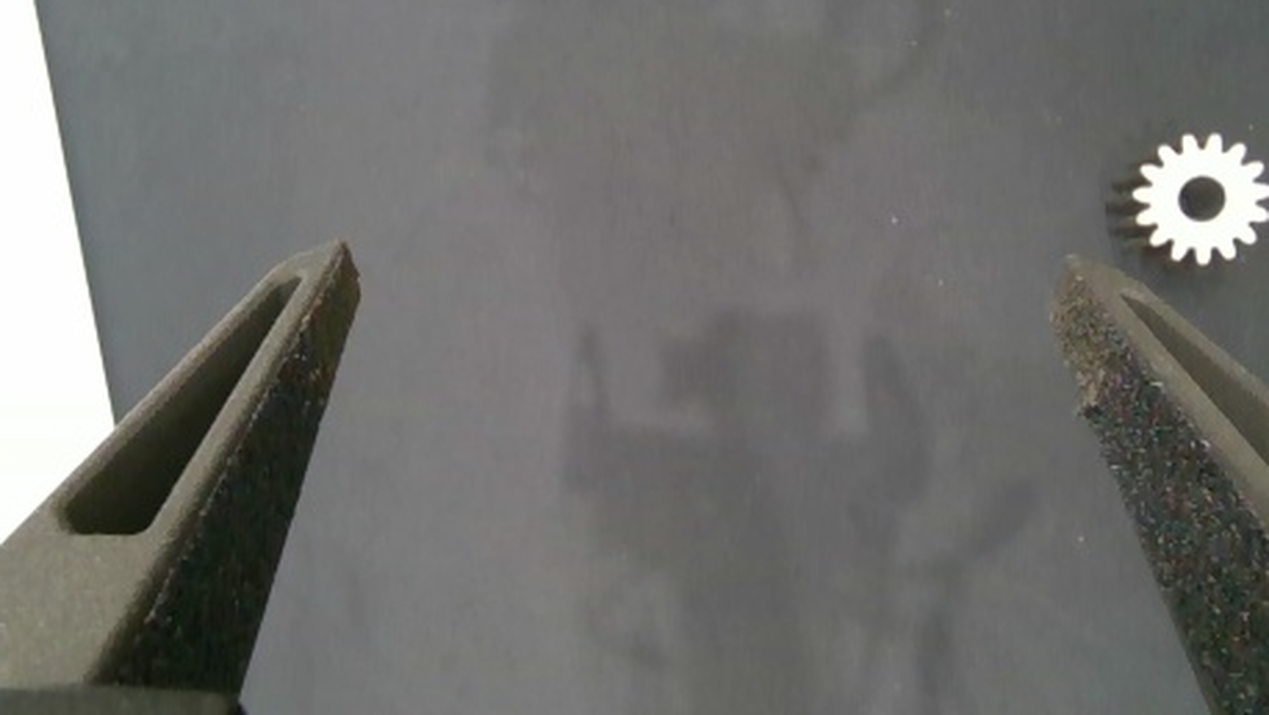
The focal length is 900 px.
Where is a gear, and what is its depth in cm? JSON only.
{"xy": [1198, 170], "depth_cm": 29.4}
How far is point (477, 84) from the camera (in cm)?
34.9
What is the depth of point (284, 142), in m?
0.358
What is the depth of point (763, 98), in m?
0.336
